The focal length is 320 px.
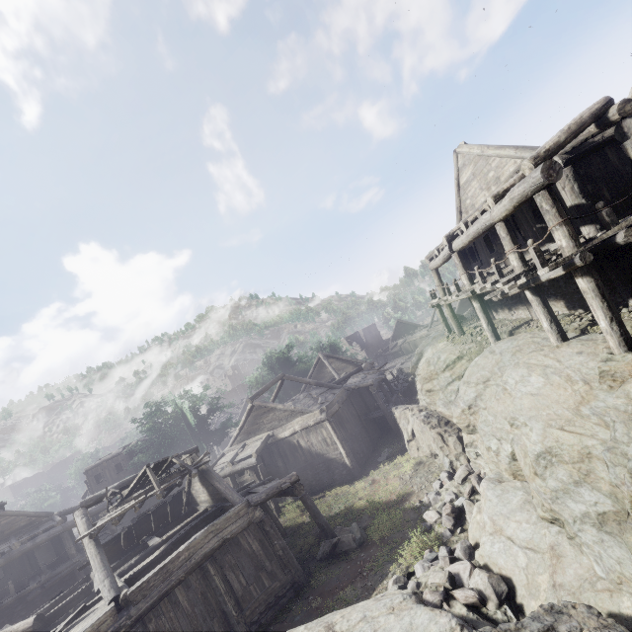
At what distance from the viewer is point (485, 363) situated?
13070 mm

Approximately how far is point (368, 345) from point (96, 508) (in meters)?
50.9

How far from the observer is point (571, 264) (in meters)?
7.71

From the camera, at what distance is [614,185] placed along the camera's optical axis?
9.63 m

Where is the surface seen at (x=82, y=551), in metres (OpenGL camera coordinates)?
(-16.34, -16.48, -22.11)

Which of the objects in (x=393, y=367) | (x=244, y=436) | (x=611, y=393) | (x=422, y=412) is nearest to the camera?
(x=611, y=393)

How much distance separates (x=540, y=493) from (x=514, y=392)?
3.11m

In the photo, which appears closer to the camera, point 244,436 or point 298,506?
point 298,506

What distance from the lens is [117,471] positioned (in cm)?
3153

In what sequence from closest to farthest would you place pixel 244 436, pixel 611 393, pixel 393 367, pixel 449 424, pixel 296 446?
1. pixel 611 393
2. pixel 449 424
3. pixel 296 446
4. pixel 244 436
5. pixel 393 367

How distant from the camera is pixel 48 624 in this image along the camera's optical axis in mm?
12562

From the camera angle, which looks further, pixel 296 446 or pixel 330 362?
pixel 330 362

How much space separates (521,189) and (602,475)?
7101 mm

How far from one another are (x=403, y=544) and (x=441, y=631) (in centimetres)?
564

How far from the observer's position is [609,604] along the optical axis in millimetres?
5812

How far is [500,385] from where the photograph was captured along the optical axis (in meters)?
11.4

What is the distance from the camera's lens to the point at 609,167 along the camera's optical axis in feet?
31.8

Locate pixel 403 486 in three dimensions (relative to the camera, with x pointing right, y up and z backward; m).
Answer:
(4.46, -8.68, -16.11)

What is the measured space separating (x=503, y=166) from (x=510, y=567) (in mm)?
13270

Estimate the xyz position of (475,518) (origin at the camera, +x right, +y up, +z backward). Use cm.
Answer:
(501, -638, -993)

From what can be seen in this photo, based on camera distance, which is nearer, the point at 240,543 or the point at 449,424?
the point at 240,543

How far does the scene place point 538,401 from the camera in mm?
8891

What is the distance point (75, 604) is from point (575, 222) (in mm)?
23941
